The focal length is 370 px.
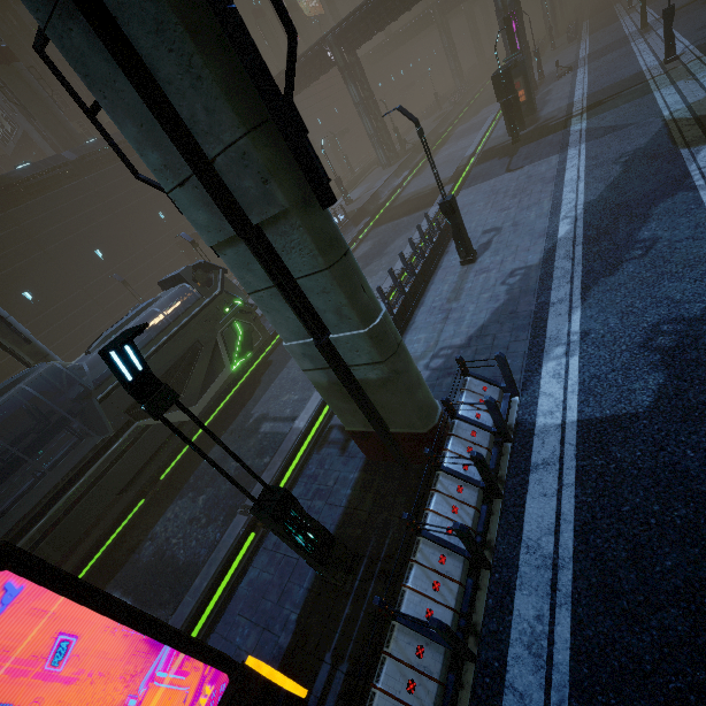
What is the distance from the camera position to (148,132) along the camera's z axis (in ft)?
15.7

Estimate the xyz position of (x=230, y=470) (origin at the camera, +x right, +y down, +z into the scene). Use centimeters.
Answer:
(-433, 417, 1303)

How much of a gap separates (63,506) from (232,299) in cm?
940

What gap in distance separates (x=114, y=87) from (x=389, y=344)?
191 inches

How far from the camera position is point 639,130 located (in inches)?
601

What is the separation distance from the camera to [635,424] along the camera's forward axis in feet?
20.5

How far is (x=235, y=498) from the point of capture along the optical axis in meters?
11.7

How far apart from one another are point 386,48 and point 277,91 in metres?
73.5

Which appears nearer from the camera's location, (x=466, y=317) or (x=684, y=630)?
(x=684, y=630)

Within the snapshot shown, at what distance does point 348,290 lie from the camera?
538 centimetres

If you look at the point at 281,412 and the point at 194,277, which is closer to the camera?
the point at 281,412

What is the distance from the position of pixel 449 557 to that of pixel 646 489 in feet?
10.3

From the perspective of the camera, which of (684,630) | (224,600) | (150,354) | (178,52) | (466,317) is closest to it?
(178,52)

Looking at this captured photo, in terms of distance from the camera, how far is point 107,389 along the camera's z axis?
40.0ft

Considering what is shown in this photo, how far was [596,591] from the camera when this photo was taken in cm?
484

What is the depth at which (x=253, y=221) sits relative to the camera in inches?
200

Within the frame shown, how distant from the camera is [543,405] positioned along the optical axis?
24.4ft

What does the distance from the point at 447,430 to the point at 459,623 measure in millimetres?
3082

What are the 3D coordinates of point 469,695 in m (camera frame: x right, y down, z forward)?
(1.50, 4.39, 4.66)

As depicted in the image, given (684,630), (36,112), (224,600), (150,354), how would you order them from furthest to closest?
(36,112)
(150,354)
(224,600)
(684,630)

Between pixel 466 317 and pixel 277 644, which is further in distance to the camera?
pixel 466 317

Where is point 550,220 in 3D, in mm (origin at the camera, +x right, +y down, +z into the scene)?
(7101, -4774, 13200)

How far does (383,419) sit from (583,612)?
13.1 ft
